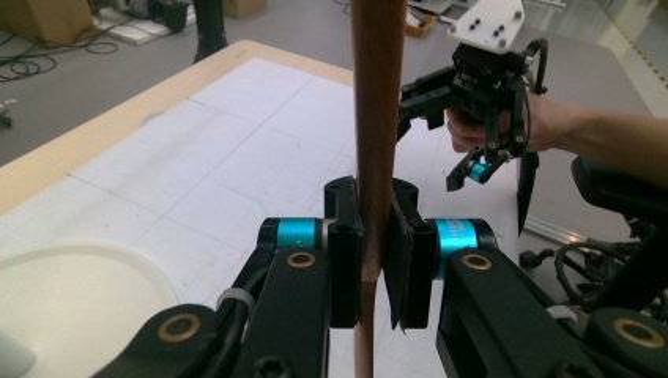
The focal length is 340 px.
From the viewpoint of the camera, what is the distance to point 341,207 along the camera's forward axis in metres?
0.087

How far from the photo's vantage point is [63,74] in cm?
163.3

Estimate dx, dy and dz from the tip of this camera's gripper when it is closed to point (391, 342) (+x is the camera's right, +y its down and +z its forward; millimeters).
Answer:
(40, 129, 184)

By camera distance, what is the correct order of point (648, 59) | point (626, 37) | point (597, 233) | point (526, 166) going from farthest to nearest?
point (626, 37), point (648, 59), point (597, 233), point (526, 166)

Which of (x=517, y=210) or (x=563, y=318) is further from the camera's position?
(x=517, y=210)

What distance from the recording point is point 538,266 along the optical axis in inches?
46.71

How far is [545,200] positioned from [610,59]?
236.8cm

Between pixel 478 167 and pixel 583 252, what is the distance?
3.988 feet

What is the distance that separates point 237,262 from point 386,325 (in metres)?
0.153

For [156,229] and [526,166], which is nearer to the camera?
[156,229]

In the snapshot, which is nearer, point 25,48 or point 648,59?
point 25,48

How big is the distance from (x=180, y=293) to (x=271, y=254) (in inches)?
10.42

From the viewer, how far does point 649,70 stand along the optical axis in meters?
2.809

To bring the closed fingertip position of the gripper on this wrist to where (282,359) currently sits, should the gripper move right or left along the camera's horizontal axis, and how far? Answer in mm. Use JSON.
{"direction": "left", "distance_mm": 18}

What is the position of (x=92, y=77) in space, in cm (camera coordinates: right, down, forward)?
(-117.4, -53.2, 164.6)

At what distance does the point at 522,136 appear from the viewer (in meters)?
0.302

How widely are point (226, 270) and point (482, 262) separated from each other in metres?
0.293

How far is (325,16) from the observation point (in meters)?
2.769

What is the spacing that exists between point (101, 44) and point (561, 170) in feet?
8.310

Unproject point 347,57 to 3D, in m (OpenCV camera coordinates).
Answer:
(0.093, -0.856, 2.248)

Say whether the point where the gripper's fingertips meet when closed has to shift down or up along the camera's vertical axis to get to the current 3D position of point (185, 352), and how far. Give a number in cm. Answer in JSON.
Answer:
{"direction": "down", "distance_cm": 1.8}

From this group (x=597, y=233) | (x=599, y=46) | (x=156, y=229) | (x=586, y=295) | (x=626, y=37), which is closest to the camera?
(x=156, y=229)

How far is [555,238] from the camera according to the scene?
1.319 meters

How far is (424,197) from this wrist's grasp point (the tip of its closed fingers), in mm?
344

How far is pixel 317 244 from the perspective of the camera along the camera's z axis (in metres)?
0.082

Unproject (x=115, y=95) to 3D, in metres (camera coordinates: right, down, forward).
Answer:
(-1.016, -0.430, 1.581)

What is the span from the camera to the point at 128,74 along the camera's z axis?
5.637ft
